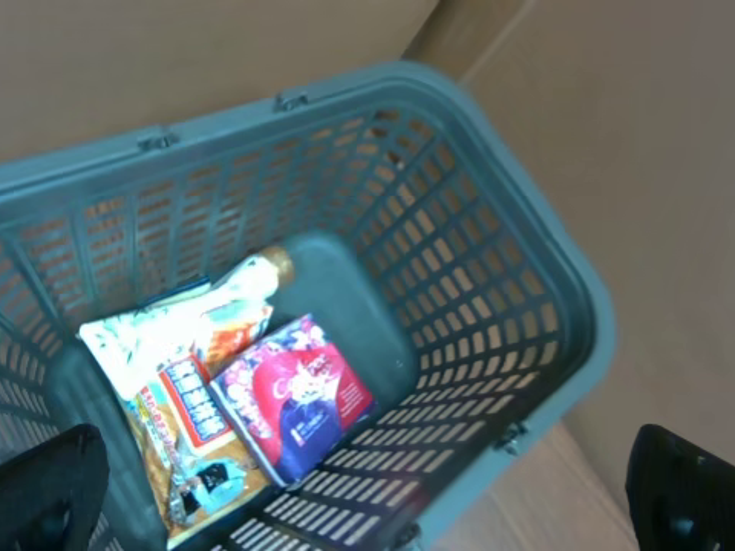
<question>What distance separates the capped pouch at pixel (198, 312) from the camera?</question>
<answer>Around 46.9 centimetres.</answer>
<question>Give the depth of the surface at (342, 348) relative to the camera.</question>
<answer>Around 58.0 centimetres.</answer>
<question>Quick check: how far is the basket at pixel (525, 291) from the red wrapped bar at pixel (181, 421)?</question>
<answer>Around 33.1 centimetres.</answer>
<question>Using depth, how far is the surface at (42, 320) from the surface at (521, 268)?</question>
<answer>Around 40.0 centimetres.</answer>
